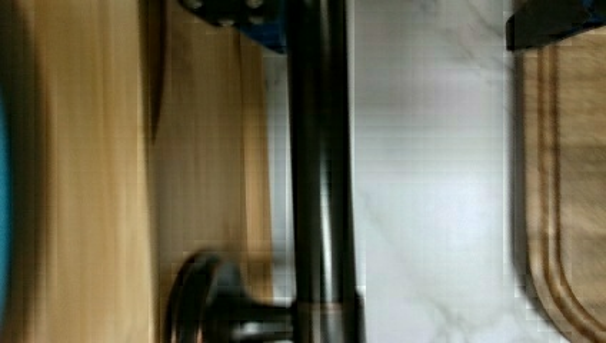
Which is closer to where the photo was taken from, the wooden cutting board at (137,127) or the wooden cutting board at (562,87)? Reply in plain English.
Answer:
I'd say the wooden cutting board at (137,127).
